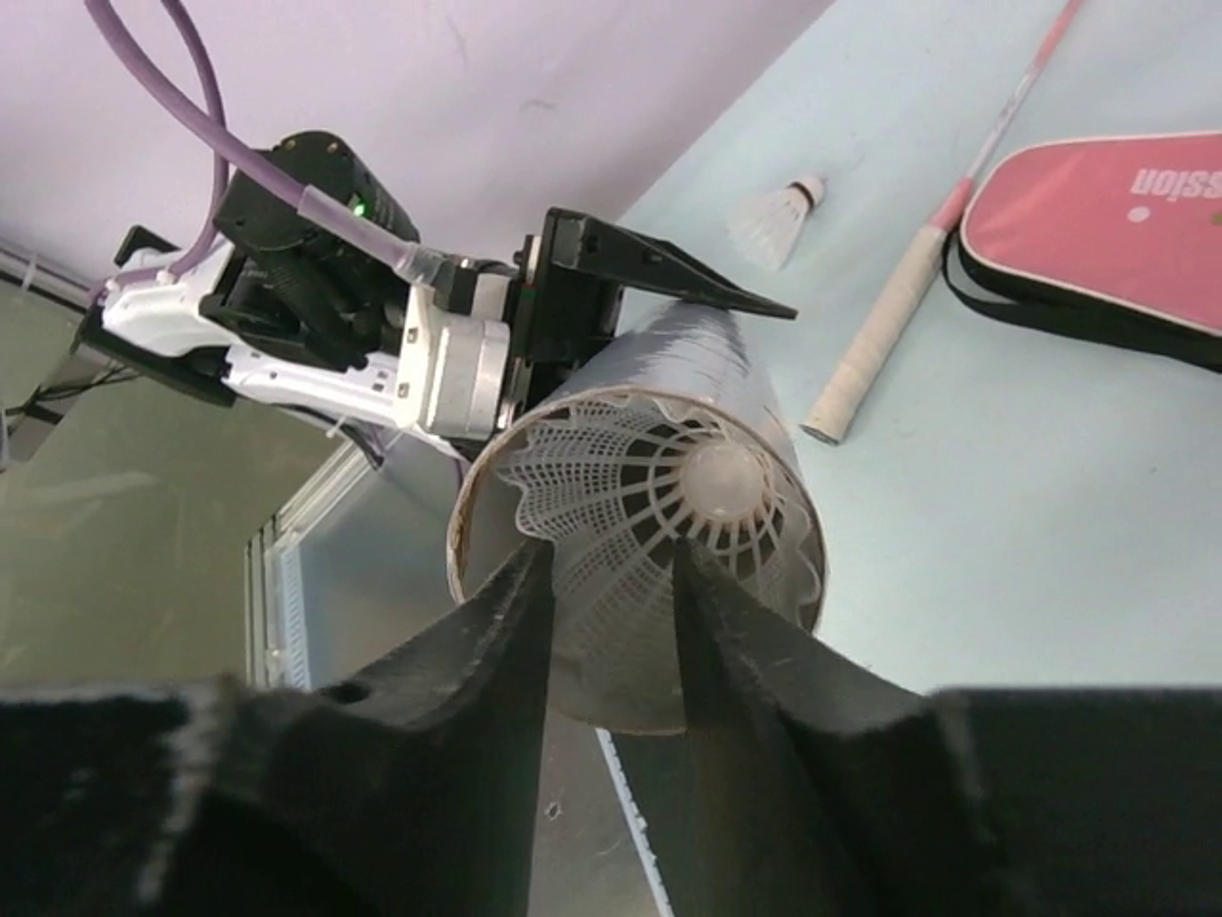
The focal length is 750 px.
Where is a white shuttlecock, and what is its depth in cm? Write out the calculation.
Location: (766, 228)
Opposite edges: (748, 258), (790, 183)
Span in the image = sqrt((790 - 748)^2 + (258 - 183)^2) = 86 px
Real span ≈ 6.7 cm
Depth = focal length * real span / span in the image = 750 * 6.7 / 86 = 58.4 cm
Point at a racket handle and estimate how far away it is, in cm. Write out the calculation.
Location: (829, 419)
Opposite edges: (817, 438), (942, 230)
Span in the image = sqrt((942 - 817)^2 + (438 - 230)^2) = 243 px
Real span ≈ 16.4 cm
Depth = focal length * real span / span in the image = 750 * 16.4 / 243 = 50.6 cm
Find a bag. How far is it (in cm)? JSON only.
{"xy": [1096, 234], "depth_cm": 44.2}
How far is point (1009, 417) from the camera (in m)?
0.450
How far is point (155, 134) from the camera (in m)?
0.629
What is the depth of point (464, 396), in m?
0.259
